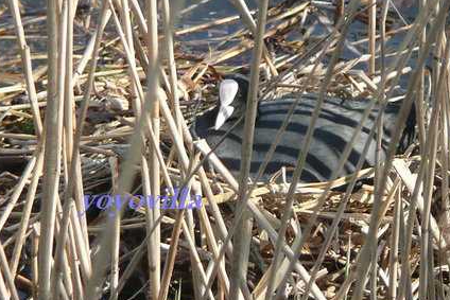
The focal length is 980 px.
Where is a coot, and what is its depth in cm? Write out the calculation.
Location: (294, 135)
Opposite edges: (194, 126), (413, 137)
Size in pixels = √((413 − 194)² + (137 − 126)²) = 219 px
Physical size ≈ 32.0 cm
Distance from the camera = focal length × physical size / size in pixels = 980 × 32.0 / 219 = 143.2 cm
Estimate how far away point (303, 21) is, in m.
1.870
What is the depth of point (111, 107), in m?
1.543
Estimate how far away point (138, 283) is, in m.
1.340
